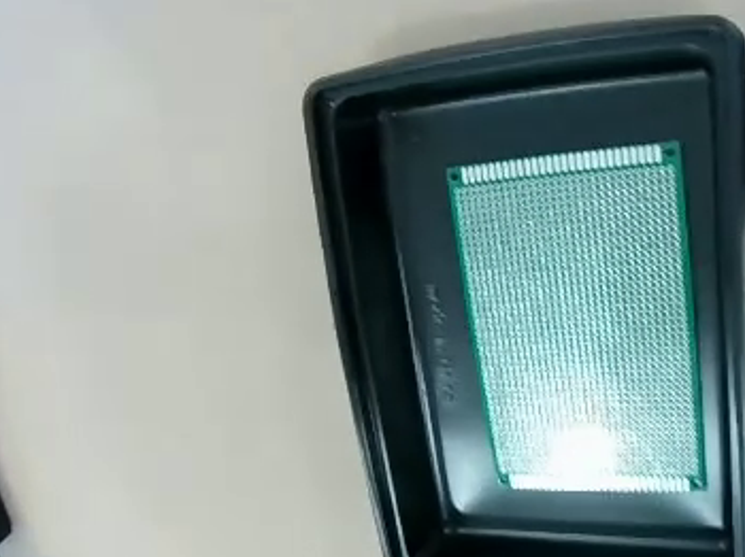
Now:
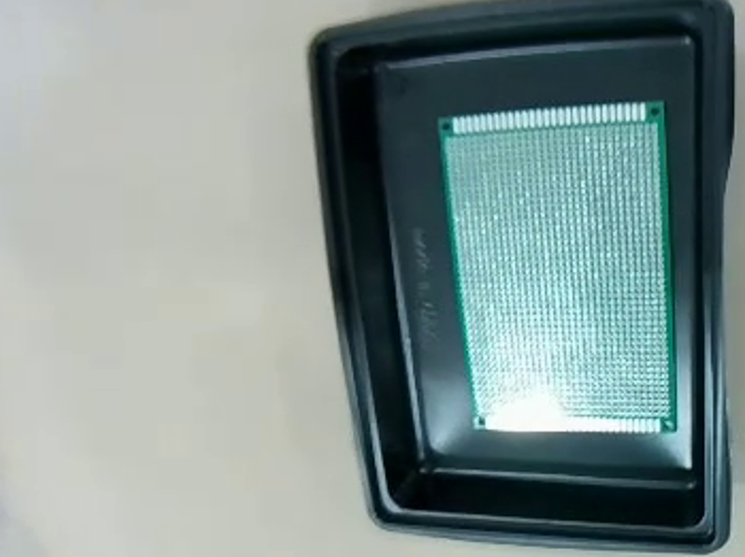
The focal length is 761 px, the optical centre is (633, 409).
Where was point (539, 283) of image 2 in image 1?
[557, 337]
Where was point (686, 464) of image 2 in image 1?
[716, 523]
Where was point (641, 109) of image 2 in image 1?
[656, 151]
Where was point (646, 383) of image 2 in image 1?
[671, 439]
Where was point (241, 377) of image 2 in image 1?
[263, 433]
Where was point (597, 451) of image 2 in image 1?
[623, 511]
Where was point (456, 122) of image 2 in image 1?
[464, 171]
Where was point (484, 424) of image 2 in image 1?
[507, 482]
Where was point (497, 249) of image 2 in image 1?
[512, 303]
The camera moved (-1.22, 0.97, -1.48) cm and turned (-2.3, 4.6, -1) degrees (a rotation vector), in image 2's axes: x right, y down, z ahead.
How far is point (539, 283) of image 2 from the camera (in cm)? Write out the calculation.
Same point in image 1: (557, 337)
Lens distortion: small
With the camera's turn undone = (557, 337) rotated by (2.3, -4.6, 1) degrees = (496, 303)
Shift in x = 496 - 539 = -43 px
Pixels from centre = 496 - 633 = -137 px
Depth = (focal length * move right - pixels from centre * move ahead) / shift = (761 * (-1.22) - (-137) * (-1.48)) / (-43) = (-928.42 - 202.76) / (-43) = -1131.18 / (-43) = 26.3 cm
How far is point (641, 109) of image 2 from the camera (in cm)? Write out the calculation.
Same point in image 1: (656, 151)
Lens distortion: too large to triangulate
Depth by eye: about 23.9 cm
